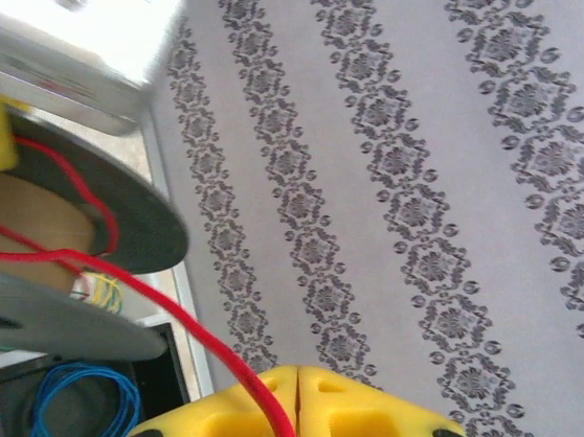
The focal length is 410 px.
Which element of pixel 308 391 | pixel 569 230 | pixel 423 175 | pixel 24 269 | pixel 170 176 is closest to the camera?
pixel 308 391

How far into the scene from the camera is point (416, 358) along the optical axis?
0.429m

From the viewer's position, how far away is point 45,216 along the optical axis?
20.1cm

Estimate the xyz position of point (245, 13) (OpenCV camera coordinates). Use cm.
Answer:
(-6.5, -28.6, 58.0)

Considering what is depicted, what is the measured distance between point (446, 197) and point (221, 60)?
15.02 inches

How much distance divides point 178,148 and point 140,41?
1.896 feet

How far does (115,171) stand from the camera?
0.600ft

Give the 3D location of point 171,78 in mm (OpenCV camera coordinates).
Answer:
(-194, -224, 666)

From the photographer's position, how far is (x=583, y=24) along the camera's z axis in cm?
35.9

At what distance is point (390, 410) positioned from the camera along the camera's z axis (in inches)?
2.71

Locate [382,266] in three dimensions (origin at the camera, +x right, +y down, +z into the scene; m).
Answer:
(0.100, 0.053, 0.455)

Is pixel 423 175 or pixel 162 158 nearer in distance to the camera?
pixel 423 175

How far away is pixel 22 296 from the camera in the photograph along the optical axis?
158 millimetres

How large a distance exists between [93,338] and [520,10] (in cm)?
44.3

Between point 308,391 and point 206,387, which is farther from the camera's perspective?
point 206,387

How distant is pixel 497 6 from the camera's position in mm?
397

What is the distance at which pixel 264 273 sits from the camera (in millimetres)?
548

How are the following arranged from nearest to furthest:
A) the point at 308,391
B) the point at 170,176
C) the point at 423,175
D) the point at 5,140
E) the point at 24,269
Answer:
the point at 308,391 < the point at 5,140 < the point at 24,269 < the point at 423,175 < the point at 170,176

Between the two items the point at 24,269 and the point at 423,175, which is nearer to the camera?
the point at 24,269

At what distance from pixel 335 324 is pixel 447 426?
0.432 meters

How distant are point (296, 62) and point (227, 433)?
51.5 centimetres

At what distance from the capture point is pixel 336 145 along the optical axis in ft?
1.618

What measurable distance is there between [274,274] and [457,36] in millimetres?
343
